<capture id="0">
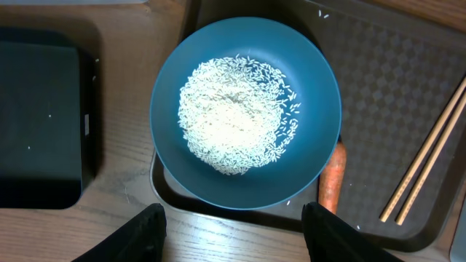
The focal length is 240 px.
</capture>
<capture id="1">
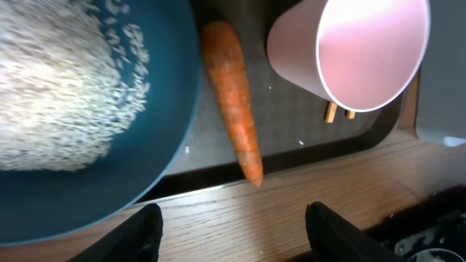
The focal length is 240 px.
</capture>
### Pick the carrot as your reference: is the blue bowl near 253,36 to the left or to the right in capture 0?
Left

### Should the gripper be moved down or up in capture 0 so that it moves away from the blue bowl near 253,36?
Down

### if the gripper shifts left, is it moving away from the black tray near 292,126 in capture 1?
Yes

